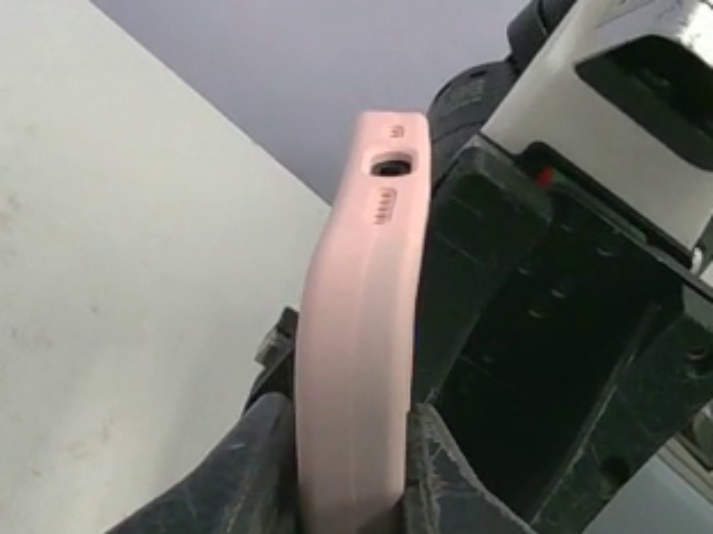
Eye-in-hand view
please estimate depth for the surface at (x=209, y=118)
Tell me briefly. The surface at (x=209, y=118) appears at a camera distance of 28.6 in.
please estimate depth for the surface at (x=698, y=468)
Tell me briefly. The surface at (x=698, y=468) appears at a camera distance of 39.4 in.
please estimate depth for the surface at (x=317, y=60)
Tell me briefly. The surface at (x=317, y=60) appears at a camera distance of 30.4 in.
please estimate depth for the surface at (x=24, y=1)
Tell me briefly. The surface at (x=24, y=1) appears at a camera distance of 25.5 in.
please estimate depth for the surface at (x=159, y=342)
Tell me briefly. The surface at (x=159, y=342) appears at a camera distance of 20.9 in.
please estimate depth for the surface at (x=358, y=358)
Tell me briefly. The surface at (x=358, y=358) appears at a camera distance of 3.9 in.
